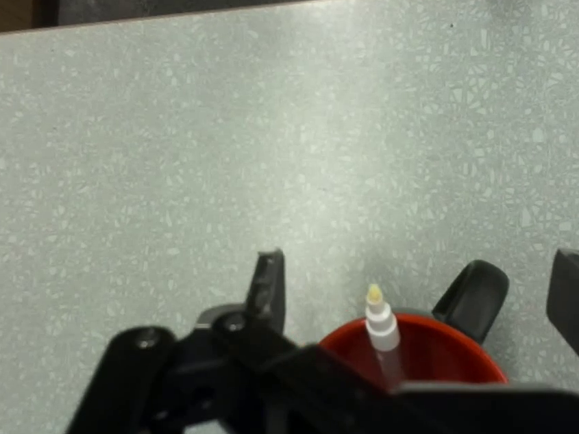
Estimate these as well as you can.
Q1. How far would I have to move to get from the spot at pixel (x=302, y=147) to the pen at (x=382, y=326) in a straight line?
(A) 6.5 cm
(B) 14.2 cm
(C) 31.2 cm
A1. (B)

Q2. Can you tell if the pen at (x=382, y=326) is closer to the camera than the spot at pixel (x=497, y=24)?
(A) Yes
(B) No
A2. (A)

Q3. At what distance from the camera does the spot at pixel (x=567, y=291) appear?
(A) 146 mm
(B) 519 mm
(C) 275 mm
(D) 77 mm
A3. (A)

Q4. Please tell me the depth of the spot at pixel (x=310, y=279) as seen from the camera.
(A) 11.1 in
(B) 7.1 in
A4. (A)

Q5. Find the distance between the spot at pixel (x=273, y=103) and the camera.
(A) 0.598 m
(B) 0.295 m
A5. (B)

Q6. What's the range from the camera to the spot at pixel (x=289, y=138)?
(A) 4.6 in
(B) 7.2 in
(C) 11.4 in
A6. (C)

